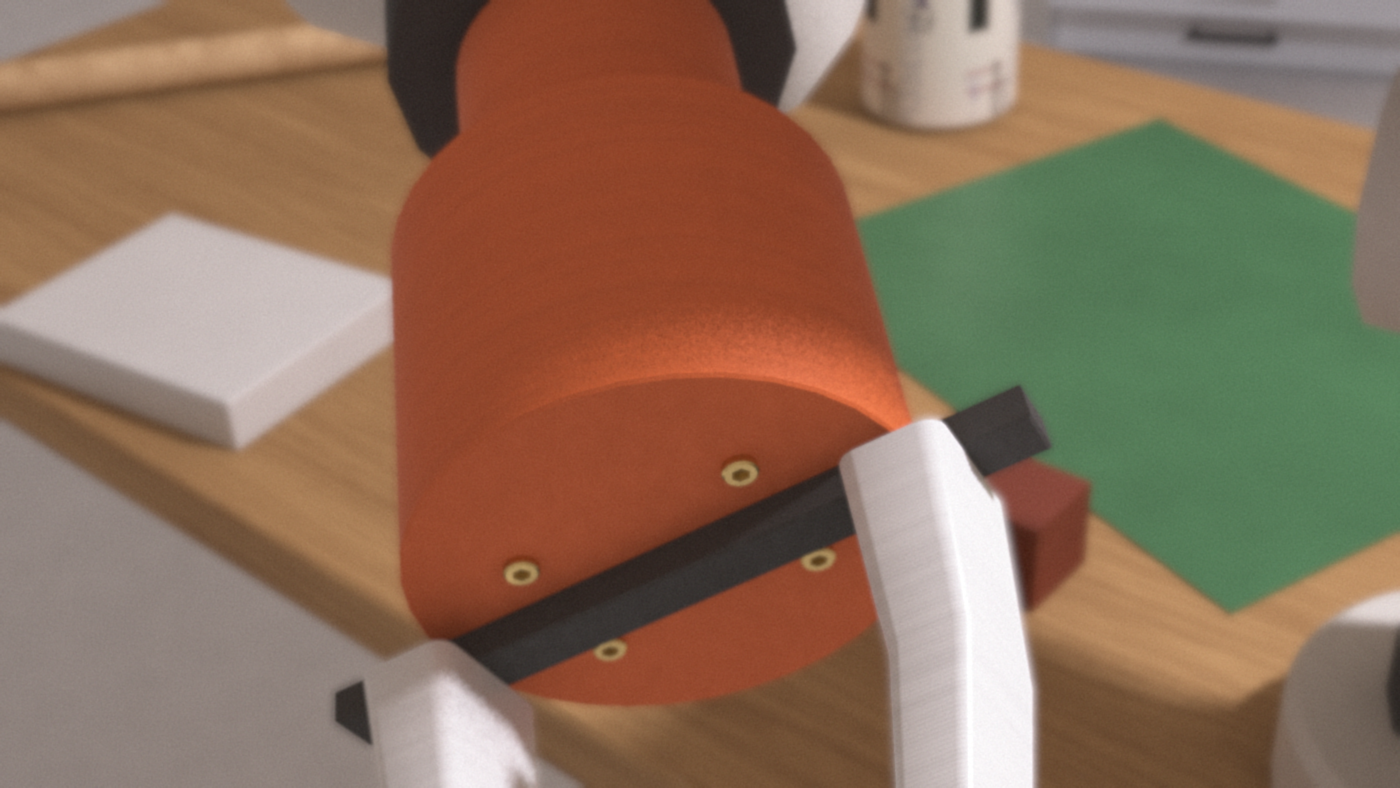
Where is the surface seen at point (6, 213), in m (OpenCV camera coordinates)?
(-0.331, -0.086, 0.867)

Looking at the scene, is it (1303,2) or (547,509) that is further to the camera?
(1303,2)

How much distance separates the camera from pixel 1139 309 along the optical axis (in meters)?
0.736

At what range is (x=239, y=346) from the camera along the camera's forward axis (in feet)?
2.322

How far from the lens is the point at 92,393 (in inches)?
28.45

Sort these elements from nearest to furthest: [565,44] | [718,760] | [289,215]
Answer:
[565,44] < [718,760] < [289,215]

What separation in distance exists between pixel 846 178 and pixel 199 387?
1.059 ft

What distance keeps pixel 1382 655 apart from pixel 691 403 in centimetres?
34.7

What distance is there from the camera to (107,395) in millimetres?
717

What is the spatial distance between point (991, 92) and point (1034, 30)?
6.597 feet

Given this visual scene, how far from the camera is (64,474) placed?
1924 millimetres

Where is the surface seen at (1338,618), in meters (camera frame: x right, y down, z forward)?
(0.183, 0.065, 0.522)

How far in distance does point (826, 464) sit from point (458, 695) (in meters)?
0.058

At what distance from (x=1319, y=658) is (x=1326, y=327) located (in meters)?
0.244

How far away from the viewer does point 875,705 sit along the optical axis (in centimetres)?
55.1

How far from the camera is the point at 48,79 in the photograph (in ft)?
3.137

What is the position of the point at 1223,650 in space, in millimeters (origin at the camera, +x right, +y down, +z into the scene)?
(163, 80, 564)

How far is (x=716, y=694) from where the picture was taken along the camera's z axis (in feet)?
0.910

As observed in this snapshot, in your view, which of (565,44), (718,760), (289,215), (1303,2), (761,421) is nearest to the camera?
(761,421)

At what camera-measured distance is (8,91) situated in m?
0.954

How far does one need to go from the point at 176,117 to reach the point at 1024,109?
1.441ft

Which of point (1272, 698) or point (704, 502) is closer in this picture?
point (704, 502)

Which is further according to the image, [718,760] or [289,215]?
[289,215]
